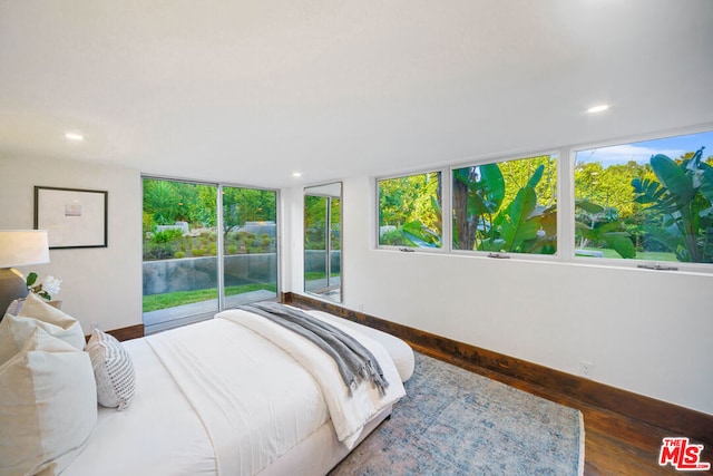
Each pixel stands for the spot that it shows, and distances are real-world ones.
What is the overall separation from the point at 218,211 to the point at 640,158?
17.0 feet

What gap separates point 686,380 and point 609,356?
416mm

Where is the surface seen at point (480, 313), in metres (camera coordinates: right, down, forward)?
(1.36, 0.83, 2.99)

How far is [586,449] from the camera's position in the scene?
1.86m

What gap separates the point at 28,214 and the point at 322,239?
3.62 meters

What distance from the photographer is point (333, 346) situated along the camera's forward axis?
6.57 ft

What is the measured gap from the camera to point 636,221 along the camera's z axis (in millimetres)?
2305

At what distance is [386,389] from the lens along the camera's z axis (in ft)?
6.21

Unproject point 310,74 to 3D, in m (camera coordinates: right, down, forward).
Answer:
(-0.24, -0.85, 1.42)

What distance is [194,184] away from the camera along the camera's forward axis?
4.33 metres

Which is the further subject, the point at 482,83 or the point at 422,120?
the point at 422,120

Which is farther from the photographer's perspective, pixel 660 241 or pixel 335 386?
pixel 660 241

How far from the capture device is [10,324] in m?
1.23

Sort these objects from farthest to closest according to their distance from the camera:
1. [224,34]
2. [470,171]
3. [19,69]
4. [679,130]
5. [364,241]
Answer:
1. [364,241]
2. [470,171]
3. [679,130]
4. [19,69]
5. [224,34]

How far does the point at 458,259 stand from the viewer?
3158 millimetres

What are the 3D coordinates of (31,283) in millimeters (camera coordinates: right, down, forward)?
(-3031, 426, 2555)

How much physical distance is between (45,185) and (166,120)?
2335 millimetres

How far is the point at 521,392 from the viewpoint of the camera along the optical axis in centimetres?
247

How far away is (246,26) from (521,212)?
287 centimetres

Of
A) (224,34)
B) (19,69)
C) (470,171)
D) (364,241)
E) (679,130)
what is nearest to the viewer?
(224,34)

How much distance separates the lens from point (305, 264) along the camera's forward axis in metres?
5.20

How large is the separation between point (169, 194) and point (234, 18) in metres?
3.86

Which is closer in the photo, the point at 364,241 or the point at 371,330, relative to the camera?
the point at 371,330
